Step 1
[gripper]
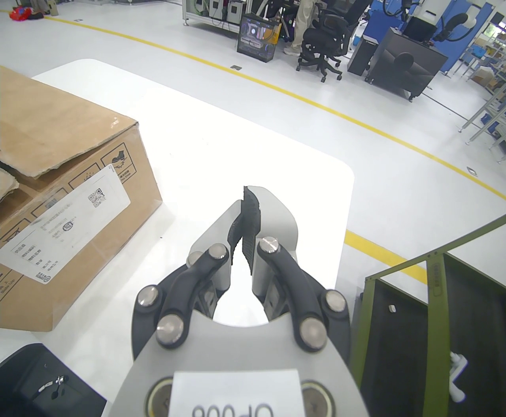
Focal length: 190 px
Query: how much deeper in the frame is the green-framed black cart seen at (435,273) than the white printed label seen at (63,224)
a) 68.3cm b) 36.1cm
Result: b) 36.1cm
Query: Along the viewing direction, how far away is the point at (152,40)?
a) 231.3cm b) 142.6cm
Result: a) 231.3cm
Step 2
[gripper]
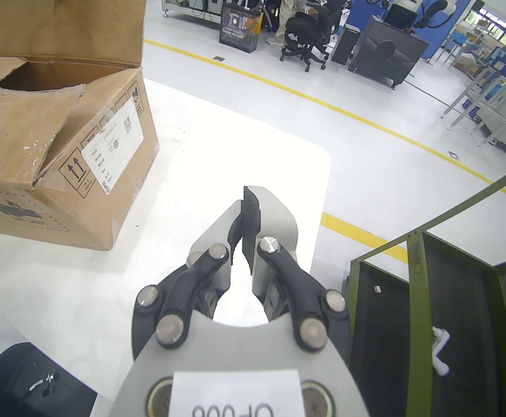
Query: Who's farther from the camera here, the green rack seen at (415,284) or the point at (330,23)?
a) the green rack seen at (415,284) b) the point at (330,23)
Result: b) the point at (330,23)
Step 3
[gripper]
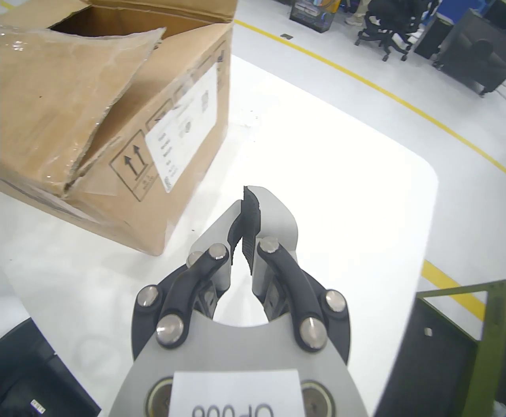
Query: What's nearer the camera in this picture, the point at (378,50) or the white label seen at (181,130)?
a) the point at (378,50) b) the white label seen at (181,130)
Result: b) the white label seen at (181,130)
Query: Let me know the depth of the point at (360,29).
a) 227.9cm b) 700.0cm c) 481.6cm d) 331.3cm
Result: a) 227.9cm
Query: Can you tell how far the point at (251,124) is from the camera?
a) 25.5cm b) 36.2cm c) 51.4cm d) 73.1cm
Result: b) 36.2cm
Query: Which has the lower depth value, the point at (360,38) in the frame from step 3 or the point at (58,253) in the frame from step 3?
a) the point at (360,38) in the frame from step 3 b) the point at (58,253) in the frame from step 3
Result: b) the point at (58,253) in the frame from step 3
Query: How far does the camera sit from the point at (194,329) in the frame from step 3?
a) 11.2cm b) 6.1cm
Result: b) 6.1cm
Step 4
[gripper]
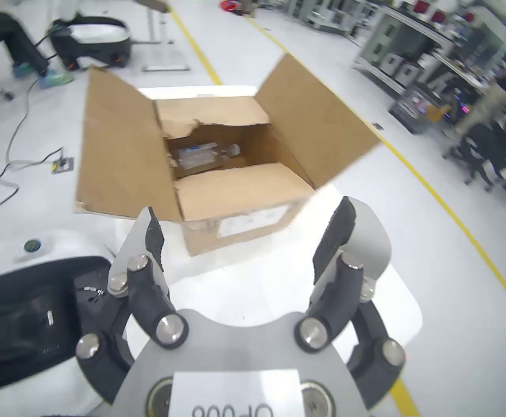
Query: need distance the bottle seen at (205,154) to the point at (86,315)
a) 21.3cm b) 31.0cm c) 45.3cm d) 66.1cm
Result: d) 66.1cm
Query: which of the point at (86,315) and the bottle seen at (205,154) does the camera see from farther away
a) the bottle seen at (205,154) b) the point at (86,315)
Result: b) the point at (86,315)
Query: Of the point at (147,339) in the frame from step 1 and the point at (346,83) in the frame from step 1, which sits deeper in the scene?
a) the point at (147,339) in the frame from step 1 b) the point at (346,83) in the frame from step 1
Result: b) the point at (346,83) in the frame from step 1
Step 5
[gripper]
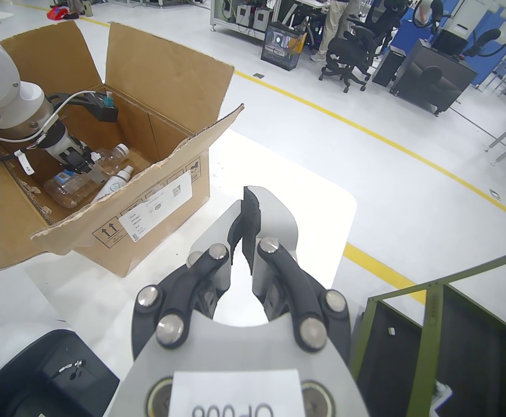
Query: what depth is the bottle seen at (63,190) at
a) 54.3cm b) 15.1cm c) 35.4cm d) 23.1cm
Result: c) 35.4cm
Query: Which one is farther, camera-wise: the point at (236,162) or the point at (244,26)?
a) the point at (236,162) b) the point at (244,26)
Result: b) the point at (244,26)
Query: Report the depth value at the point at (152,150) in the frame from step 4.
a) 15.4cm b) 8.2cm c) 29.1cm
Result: c) 29.1cm
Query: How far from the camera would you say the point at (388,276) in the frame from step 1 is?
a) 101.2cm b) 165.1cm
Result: a) 101.2cm
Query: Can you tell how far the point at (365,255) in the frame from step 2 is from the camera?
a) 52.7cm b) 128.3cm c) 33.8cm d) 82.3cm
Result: d) 82.3cm
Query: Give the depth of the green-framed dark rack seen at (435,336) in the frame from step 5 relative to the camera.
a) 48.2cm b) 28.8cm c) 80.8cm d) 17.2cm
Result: a) 48.2cm
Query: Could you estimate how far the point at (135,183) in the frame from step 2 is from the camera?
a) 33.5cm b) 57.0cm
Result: a) 33.5cm
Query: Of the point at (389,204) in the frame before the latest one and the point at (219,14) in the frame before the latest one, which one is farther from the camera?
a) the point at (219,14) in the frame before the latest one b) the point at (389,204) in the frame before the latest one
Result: a) the point at (219,14) in the frame before the latest one
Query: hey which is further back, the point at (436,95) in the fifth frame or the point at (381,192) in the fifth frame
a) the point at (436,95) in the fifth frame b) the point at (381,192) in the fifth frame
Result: a) the point at (436,95) in the fifth frame
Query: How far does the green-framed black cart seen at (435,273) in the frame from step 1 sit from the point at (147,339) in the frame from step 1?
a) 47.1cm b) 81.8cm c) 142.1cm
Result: b) 81.8cm
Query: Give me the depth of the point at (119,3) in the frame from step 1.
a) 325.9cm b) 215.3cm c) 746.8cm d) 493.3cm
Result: a) 325.9cm
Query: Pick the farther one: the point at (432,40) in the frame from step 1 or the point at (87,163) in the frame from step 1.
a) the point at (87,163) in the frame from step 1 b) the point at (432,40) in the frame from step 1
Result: b) the point at (432,40) in the frame from step 1
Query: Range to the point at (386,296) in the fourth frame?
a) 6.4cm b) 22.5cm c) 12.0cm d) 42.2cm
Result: d) 42.2cm
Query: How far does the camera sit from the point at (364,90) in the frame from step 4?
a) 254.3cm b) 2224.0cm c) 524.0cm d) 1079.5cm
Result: a) 254.3cm
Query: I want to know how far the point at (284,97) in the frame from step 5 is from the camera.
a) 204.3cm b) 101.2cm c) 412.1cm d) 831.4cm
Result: a) 204.3cm
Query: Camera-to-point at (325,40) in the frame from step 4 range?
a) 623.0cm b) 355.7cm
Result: b) 355.7cm
